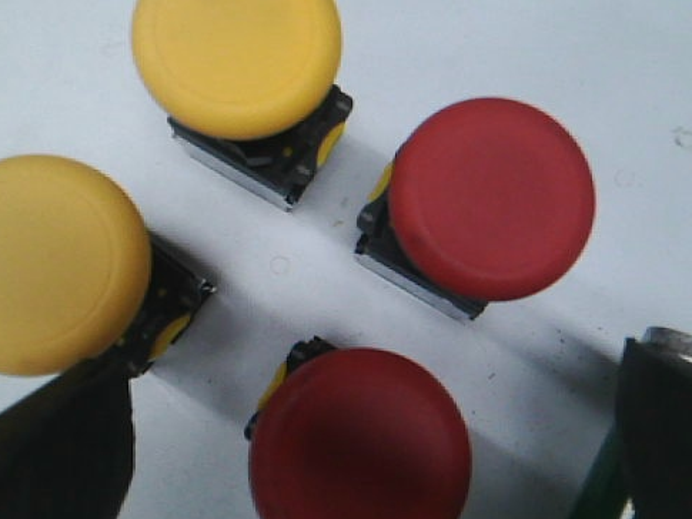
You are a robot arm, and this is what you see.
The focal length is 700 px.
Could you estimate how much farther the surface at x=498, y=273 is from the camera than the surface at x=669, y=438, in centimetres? 3.5 centimeters
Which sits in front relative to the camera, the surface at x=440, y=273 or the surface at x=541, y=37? The surface at x=440, y=273
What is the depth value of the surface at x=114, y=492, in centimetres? 9.7 centimeters
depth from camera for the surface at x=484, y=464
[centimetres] 19.4 centimeters
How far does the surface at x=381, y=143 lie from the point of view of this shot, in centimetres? 20.4 centimeters
